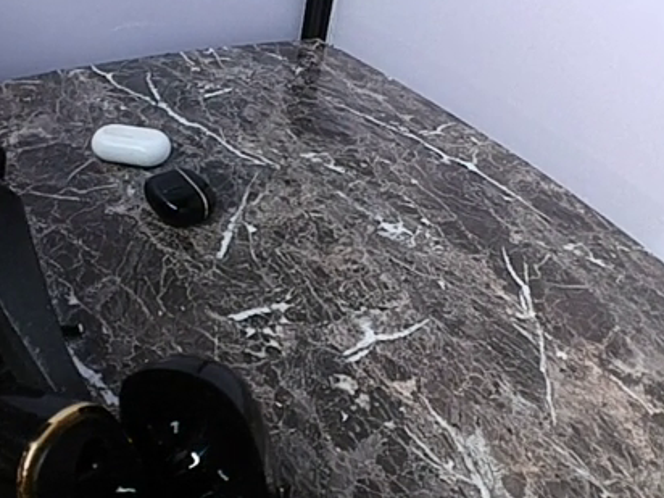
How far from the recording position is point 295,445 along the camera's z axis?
0.873 feet

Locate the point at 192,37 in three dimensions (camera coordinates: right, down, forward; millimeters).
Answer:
(-187, -292, 705)

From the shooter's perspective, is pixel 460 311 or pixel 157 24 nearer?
pixel 460 311

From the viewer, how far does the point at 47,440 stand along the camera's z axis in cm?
6.9

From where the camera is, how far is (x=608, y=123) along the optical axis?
52.8 centimetres

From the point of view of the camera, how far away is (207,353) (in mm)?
299

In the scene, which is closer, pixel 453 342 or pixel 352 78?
pixel 453 342

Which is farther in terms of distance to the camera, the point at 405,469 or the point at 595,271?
the point at 595,271

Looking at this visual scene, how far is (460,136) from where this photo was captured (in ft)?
1.973

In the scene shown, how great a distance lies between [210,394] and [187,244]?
0.296 meters

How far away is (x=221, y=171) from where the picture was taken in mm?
446

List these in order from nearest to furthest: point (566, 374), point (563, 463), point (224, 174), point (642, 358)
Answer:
point (563, 463) < point (566, 374) < point (642, 358) < point (224, 174)

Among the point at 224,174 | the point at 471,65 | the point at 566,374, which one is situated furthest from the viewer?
the point at 471,65

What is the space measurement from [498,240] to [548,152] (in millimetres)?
208

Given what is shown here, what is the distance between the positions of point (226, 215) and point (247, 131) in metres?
0.141

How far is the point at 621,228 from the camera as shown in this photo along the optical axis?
54.6 cm

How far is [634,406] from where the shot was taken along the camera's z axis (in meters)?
0.331

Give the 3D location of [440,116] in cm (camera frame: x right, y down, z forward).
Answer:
(13.0, -15.4, 63.1)

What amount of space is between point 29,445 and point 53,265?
0.955 feet

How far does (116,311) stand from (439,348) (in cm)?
19.8

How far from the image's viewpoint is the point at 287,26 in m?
0.802

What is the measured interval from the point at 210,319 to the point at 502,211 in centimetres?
29.3

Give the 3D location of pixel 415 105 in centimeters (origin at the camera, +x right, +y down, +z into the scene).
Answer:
(10.2, -17.0, 64.4)
